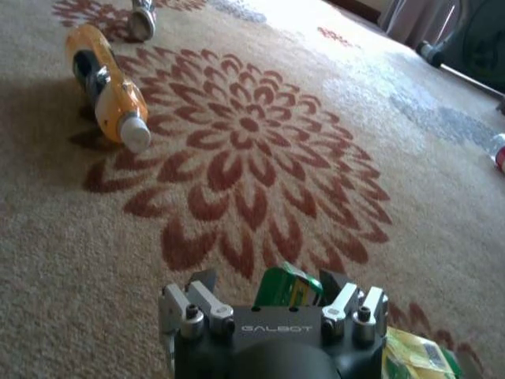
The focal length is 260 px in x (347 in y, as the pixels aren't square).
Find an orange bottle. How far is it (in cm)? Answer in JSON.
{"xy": [116, 99], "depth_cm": 32.0}
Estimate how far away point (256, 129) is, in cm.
49.1
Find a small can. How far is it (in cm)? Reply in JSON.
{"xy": [143, 16], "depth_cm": 56.8}
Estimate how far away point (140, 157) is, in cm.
35.0
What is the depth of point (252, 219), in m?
0.339
